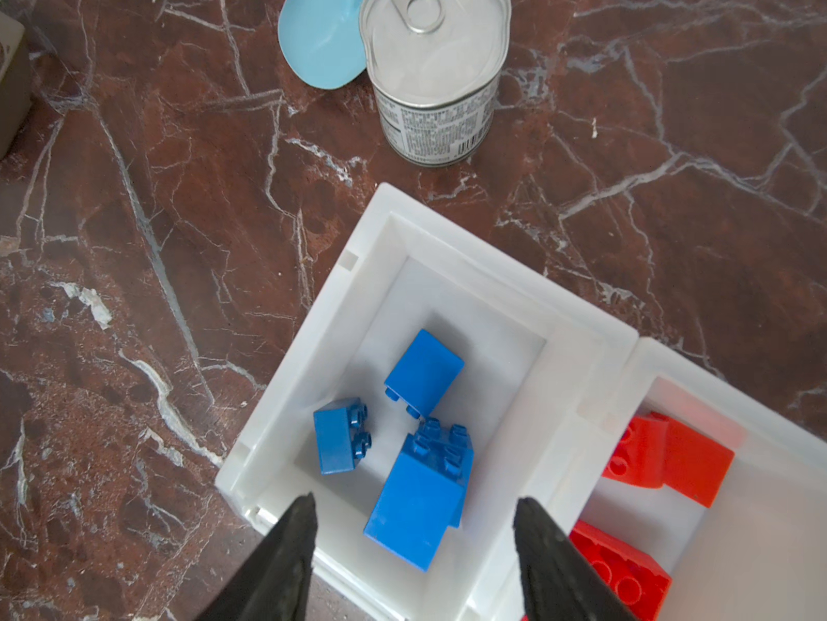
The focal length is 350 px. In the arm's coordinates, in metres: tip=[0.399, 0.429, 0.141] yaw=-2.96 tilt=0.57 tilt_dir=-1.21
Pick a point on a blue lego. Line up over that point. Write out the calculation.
Blue lego: at (428, 367)
Where the gripper would land: (424, 441)
Error right in the picture ≈ 0.001 m
Error up in the picture ≈ 0.030 m
Picture right, in the arm's axes = (cos(yaw), sin(yaw)) = (cos(-2.96), sin(-2.96)) = (-0.984, -0.181)
Picture up, in the arm's axes = (-sin(yaw), cos(yaw)) = (0.181, -0.984)
Move = error right * picture right + error up * picture up = 0.001 * (-0.984, -0.181) + 0.030 * (0.181, -0.984) = (0.004, -0.030) m
Target = tip + move = (0.399, 0.429) + (0.004, -0.030) = (0.403, 0.399) m
Distance to move = sqrt(0.004^2 + (-0.030)^2) = 0.030 m
Already lined up (within 0.02 m)? 0.030 >= 0.02, so no
